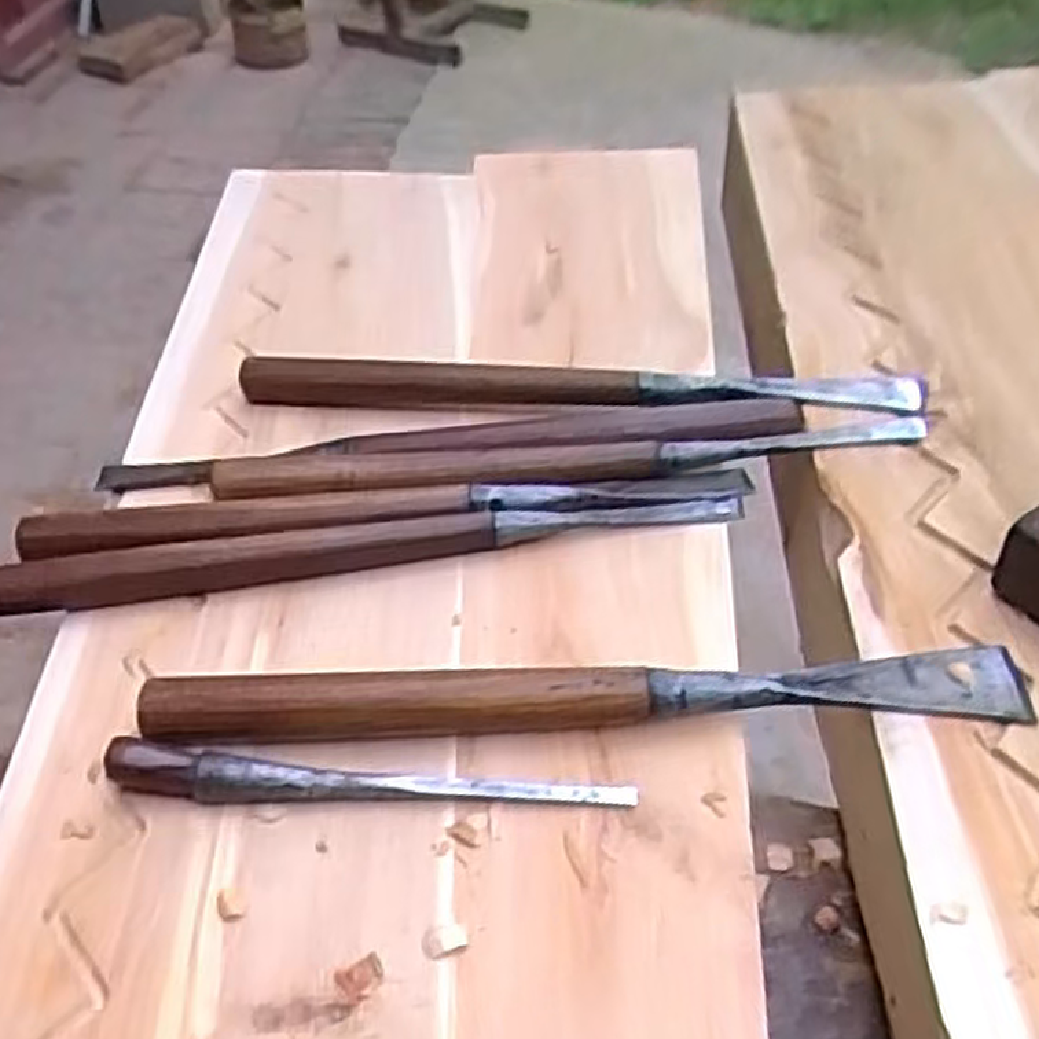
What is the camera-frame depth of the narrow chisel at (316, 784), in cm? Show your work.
Edges: (105, 754), (634, 807)
Actual span across the view ≈ 14.6 cm
Span in pixels = √((634 − 105)² + (807 − 754)²) = 532 px
Focal length ≈ 1080 px
Depth = focal length × actual span ÷ span in pixels = 1080 × 14.6 ÷ 532 = 29.6 cm
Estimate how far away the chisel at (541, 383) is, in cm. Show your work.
Edges: (240, 379), (924, 387)
Actual span across the view ≈ 26.5 cm
Span in pixels = √((924 − 240)² + (387 − 379)²) = 684 px
Depth = focal length × actual span ÷ span in pixels = 1080 × 26.5 ÷ 684 = 41.8 cm
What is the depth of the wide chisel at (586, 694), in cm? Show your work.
Edges: (137, 710), (1026, 683)
Actual span across the view ≈ 25.5 cm
Span in pixels = √((1026 − 137)² + (710 − 683)²) = 889 px
Depth = focal length × actual span ÷ span in pixels = 1080 × 25.5 ÷ 889 = 31.0 cm
